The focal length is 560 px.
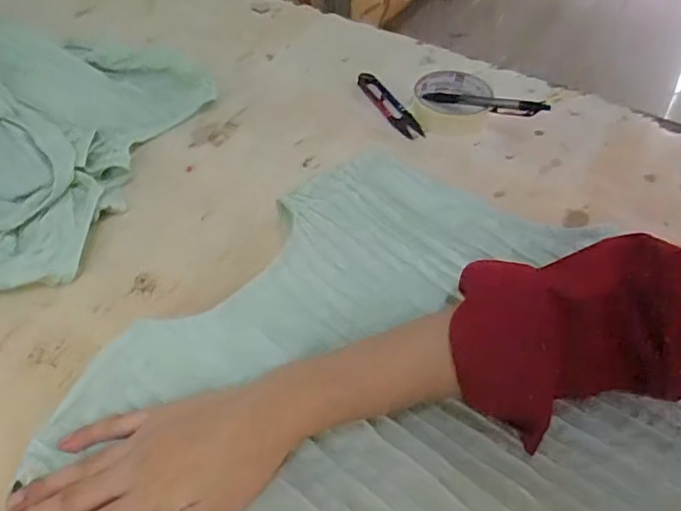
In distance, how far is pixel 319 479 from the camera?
339 millimetres

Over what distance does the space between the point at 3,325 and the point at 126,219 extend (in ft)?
0.404

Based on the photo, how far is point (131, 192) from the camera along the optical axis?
504 mm

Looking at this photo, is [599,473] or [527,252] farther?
[527,252]

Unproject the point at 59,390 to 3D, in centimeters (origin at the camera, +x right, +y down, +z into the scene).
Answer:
(-19.1, 9.2, 38.9)

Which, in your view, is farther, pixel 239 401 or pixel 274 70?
pixel 274 70

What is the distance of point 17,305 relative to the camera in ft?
1.412

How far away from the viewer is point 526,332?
325 millimetres

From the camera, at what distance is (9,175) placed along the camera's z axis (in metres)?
0.481

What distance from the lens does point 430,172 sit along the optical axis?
529 mm

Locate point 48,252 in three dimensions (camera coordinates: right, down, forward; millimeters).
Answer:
(-223, -2, 440)

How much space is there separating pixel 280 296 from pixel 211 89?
0.896 ft

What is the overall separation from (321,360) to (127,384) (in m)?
0.131

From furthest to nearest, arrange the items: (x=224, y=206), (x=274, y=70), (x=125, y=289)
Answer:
(x=274, y=70)
(x=224, y=206)
(x=125, y=289)

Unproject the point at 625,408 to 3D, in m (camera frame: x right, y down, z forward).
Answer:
(0.190, 0.102, 0.368)

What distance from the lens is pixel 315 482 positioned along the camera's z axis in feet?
1.111

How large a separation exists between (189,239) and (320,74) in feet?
0.882

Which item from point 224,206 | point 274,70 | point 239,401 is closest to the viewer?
point 239,401

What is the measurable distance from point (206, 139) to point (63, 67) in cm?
19.4

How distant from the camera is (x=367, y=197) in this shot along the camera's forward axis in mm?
463

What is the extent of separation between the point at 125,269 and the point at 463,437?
286mm

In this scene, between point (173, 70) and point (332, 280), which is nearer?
point (332, 280)

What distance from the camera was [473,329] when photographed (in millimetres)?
332
